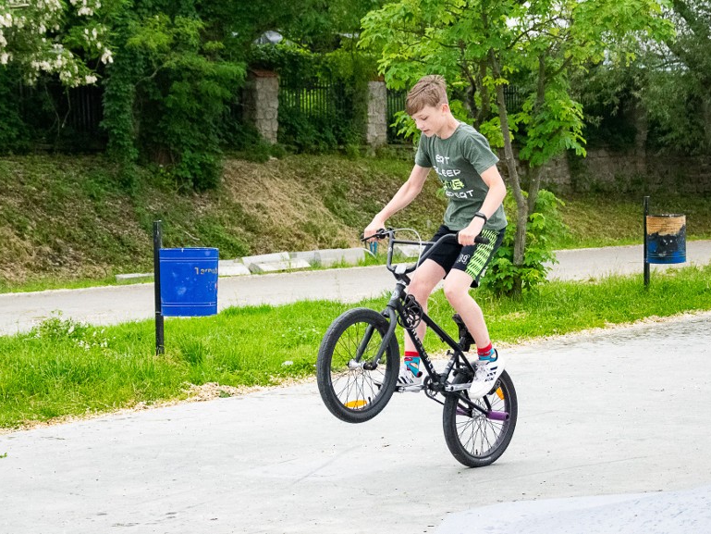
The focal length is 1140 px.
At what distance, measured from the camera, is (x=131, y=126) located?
23.3 m

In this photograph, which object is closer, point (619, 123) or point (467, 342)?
point (467, 342)

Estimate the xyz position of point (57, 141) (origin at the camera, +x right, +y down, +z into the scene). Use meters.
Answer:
(-6.15, -2.60, 23.55)

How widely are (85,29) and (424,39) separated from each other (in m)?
8.31

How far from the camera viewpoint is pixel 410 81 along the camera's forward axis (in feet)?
43.9

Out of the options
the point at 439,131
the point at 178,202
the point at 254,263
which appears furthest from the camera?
the point at 178,202

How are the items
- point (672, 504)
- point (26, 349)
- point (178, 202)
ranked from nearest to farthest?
1. point (672, 504)
2. point (26, 349)
3. point (178, 202)

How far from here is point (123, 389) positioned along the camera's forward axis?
8408 millimetres

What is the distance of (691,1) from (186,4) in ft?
45.9

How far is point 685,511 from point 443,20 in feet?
28.8

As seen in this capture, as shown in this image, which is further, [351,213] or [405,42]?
[351,213]

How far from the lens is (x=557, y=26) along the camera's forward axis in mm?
13628

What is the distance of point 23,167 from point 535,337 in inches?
538

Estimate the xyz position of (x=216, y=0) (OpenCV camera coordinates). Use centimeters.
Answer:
(-294, -564, 2413)

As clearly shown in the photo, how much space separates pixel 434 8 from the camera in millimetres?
12800

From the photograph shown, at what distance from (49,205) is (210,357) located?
41.5 ft

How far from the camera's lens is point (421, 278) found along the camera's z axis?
6334 millimetres

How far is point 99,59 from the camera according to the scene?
72.6 ft

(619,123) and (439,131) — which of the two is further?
(619,123)

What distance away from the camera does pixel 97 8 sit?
19.5m

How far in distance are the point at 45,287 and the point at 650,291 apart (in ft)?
29.6

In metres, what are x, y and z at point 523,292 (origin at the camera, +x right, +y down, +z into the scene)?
(2.04, 0.31, 13.79)

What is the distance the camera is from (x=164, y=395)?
8461 millimetres
